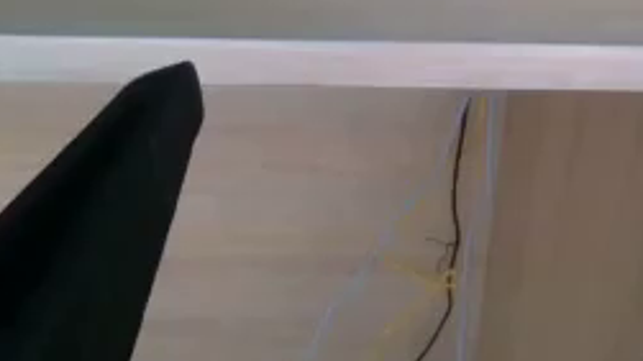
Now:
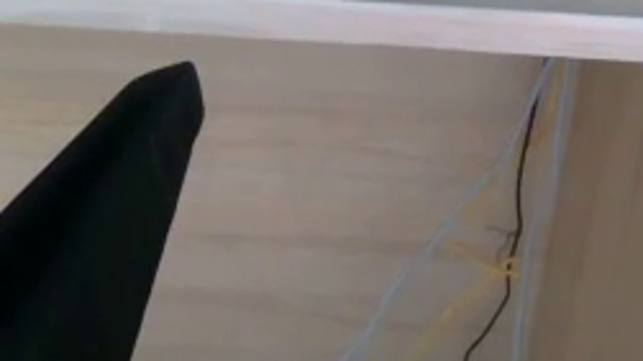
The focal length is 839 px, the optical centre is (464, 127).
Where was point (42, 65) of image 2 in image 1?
out of view
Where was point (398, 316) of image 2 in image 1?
[339, 333]
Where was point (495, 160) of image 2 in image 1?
[429, 171]
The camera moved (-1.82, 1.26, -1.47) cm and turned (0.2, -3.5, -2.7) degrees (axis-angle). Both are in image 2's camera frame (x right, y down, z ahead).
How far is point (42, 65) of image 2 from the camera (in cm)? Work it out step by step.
In image 1: out of view, so can't triangulate
Depth by eye ~ 82.5 cm
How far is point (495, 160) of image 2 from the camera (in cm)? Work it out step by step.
In image 1: (429, 171)
Lens distortion: small
Corrected for the turn = (429, 171) rotated by (-0.2, 3.5, 2.7) degrees = (478, 173)
Parallax in x = 478 - 495 = -17 px
Pixels from centre = 478 - 464 = 14 px
Depth = (focal length * move right - pixels from centre * move ahead) / parallax = (839 * (-1.82) - 14 * (-1.47)) / (-17) = (-1526.98 - (-20.58)) / (-17) = -1506.4 / (-17) = 88.6 cm
